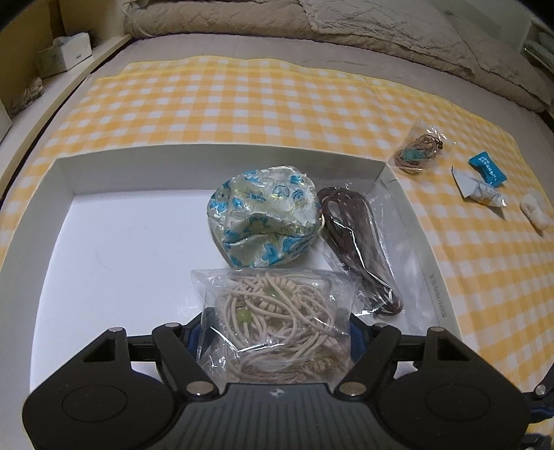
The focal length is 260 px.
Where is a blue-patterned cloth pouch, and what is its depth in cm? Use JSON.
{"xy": [262, 221], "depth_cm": 16.1}
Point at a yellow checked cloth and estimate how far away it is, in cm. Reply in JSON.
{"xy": [242, 103], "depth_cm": 31.7}
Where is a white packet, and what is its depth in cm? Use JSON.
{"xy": [481, 190], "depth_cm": 27.0}
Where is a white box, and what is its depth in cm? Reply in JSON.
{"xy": [221, 155], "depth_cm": 19.9}
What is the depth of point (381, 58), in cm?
54.2
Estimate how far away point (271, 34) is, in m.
0.53
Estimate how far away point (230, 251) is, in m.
0.16
